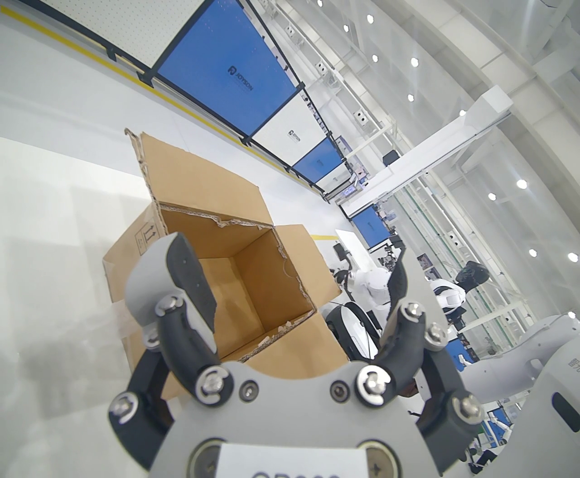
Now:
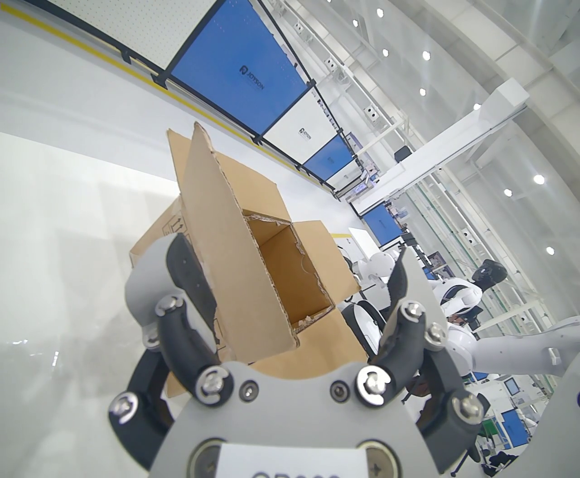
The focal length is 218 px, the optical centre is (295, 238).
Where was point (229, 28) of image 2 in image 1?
[217, 28]
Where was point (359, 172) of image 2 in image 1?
[348, 175]
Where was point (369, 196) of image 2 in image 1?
[358, 199]
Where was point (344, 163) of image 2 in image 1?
[333, 165]
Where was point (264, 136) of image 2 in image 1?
[253, 137]
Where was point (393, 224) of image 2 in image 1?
[381, 227]
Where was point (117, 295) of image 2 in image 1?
[85, 302]
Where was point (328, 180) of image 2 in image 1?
[317, 182]
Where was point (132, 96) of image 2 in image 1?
[116, 94]
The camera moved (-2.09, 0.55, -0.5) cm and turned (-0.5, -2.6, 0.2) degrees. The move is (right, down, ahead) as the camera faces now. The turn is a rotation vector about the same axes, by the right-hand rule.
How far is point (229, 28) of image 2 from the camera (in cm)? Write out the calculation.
In image 1: (217, 28)
Lens distortion: too large to triangulate
Depth ≈ 181.5 cm
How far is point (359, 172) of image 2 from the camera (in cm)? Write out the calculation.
In image 1: (348, 175)
Lens distortion: small
With the camera's turn undone = (348, 175) rotated by (0.5, 2.6, -0.2) degrees = (359, 172)
Shift in x = 359 - 359 = 0 px, too small to triangulate
Depth ≈ 575.4 cm
